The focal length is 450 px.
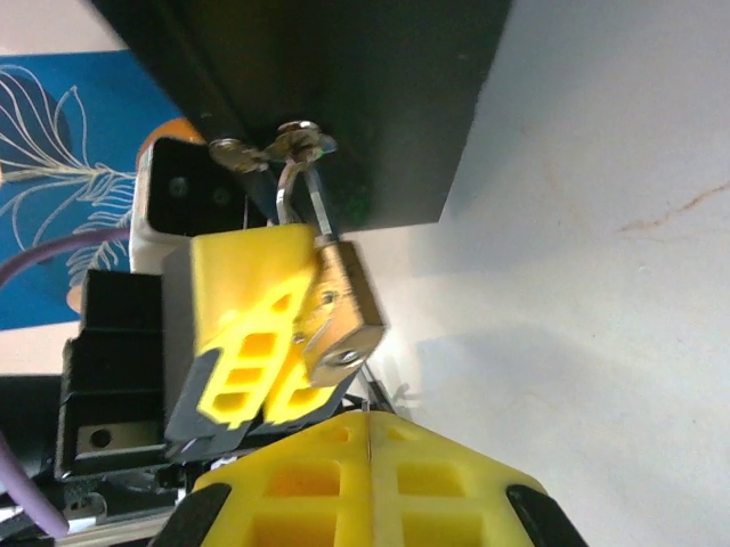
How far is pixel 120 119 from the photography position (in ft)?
2.293

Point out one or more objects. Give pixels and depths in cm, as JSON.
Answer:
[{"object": "brass padlock", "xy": [342, 310], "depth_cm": 10.2}]

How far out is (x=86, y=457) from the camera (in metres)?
0.138

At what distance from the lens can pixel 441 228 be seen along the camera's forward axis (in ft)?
0.898

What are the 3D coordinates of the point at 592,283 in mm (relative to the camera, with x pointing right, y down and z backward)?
(74, 4, -141)

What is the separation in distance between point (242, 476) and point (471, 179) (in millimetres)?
188

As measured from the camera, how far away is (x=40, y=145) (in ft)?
2.242

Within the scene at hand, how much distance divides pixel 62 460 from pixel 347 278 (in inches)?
4.25

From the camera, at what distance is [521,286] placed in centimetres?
18.7

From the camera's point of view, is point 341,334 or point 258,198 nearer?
point 341,334

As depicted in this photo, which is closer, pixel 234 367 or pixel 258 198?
pixel 234 367

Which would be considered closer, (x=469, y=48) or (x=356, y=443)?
(x=356, y=443)

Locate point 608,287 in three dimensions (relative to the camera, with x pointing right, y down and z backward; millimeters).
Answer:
(75, 5, -135)

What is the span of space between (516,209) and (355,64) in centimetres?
10.3

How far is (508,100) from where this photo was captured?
0.585 ft

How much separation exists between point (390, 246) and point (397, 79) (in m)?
0.299

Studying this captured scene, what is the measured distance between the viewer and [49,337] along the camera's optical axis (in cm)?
72.9

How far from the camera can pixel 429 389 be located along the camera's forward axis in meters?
0.343
